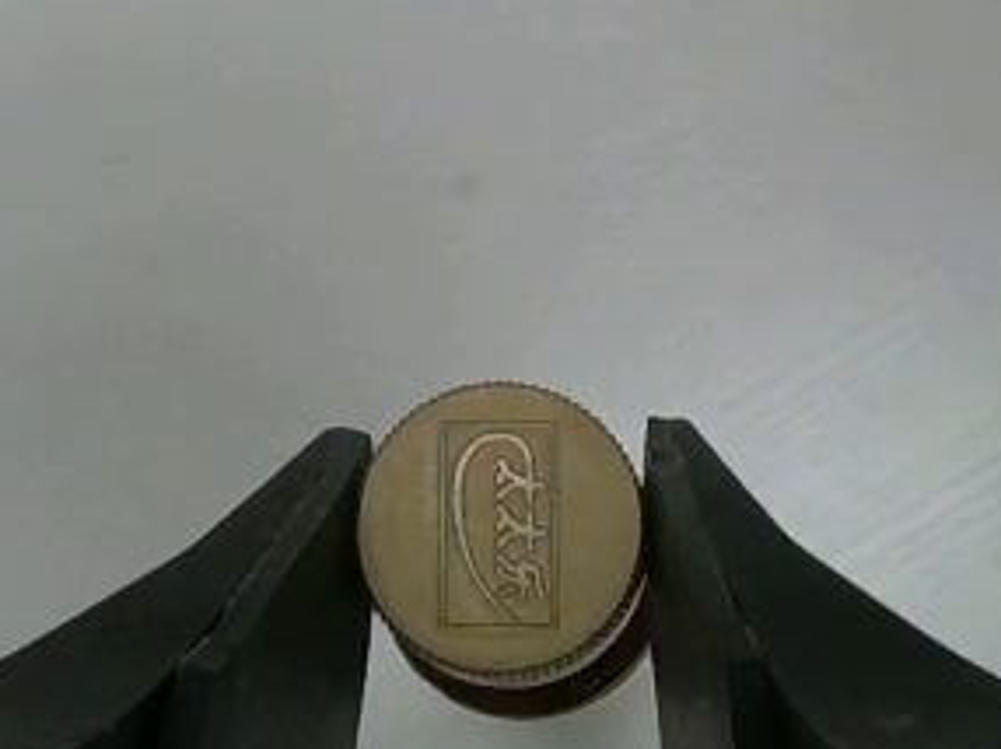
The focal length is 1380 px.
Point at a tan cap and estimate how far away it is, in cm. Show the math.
Pixel: (498, 530)
Edge pixels: (498, 383), (498, 684)
Size in the image = 684 − 383 = 301 px
True size ≈ 2.7 cm
Distance from the camera = focal length × true size / size in the image = 1380 × 2.7 / 301 = 12.4 cm
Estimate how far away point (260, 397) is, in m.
0.343
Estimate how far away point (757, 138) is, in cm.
35.9
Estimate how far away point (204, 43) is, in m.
0.380
